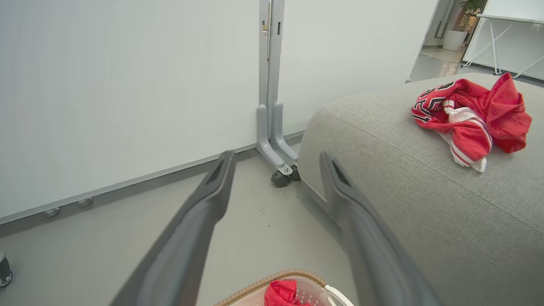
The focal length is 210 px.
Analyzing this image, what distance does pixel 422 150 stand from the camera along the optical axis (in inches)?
14.59

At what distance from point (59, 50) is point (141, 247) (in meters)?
0.489

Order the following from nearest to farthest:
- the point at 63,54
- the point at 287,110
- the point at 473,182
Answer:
1. the point at 473,182
2. the point at 63,54
3. the point at 287,110

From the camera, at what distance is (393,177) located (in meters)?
0.383

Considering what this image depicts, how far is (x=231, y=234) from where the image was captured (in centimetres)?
59.0

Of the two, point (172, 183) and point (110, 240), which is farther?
point (172, 183)

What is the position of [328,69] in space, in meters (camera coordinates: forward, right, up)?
(0.842, 0.233, 0.341)

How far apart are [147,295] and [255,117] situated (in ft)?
2.419

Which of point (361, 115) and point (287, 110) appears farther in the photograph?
point (287, 110)

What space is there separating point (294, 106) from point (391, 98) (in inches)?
15.40

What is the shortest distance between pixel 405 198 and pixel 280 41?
22.57 inches

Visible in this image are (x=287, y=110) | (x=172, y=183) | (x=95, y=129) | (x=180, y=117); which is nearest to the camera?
(x=95, y=129)

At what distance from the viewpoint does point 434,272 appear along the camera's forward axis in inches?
13.68

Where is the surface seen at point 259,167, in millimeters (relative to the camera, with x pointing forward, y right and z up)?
(831, -47, -56)

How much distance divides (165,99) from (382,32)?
3.063 ft

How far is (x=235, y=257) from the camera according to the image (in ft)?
1.769

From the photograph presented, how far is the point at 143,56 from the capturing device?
0.493m

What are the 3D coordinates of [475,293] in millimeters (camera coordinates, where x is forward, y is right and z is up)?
(302, 308, -214)

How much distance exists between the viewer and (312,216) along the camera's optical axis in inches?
25.78

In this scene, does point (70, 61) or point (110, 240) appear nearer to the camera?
point (70, 61)

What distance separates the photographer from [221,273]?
50.6 centimetres

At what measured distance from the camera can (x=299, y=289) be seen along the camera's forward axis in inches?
14.93

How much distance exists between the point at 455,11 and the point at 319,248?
5174 millimetres
